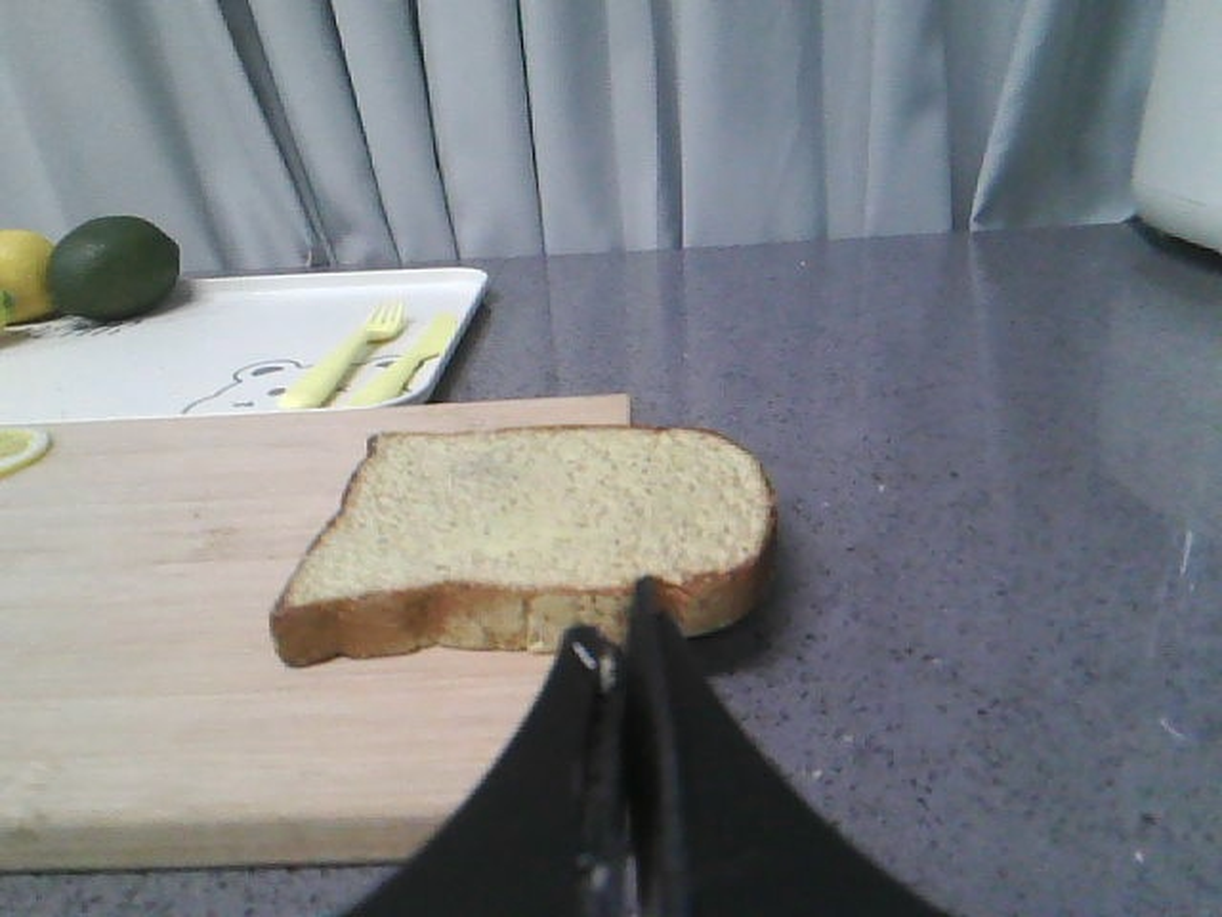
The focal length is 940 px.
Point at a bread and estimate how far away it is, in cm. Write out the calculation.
Pixel: (493, 539)
Edge pixels: (307, 551), (774, 525)
Span in pixels = sqrt((774 - 307)^2 + (551 - 525)^2) = 468 px
Real span: about 14.0 cm
Depth = focal length * real span / span in pixels = 940 * 14.0 / 468 = 28.1 cm
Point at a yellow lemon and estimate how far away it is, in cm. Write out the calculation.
Pixel: (27, 272)
Edge pixels: (26, 230), (26, 319)
Span in pixels = 319 - 230 = 89 px
Real span: about 6.2 cm
Depth = focal length * real span / span in pixels = 940 * 6.2 / 89 = 65.5 cm
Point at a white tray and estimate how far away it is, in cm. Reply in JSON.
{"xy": [231, 342], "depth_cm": 58.5}
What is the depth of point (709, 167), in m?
0.724
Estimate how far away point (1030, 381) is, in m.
0.459
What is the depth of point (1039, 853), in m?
0.208
